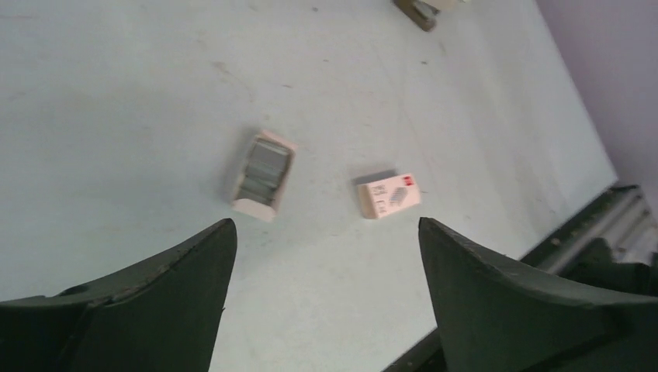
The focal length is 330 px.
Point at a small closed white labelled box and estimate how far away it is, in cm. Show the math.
Pixel: (390, 194)
Opposite edges: (385, 178), (393, 213)
Apparent span = sqrt((393 - 385)**2 + (213 - 178)**2) = 36 px
Actual span ~ 3.0 cm
Depth = focal length * actual span / apparent span = 330 * 3.0 / 36 = 27.5 cm
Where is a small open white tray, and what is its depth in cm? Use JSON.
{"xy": [253, 206], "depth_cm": 22.3}
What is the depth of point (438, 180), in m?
0.345
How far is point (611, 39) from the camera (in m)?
0.557
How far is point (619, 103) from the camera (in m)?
0.573
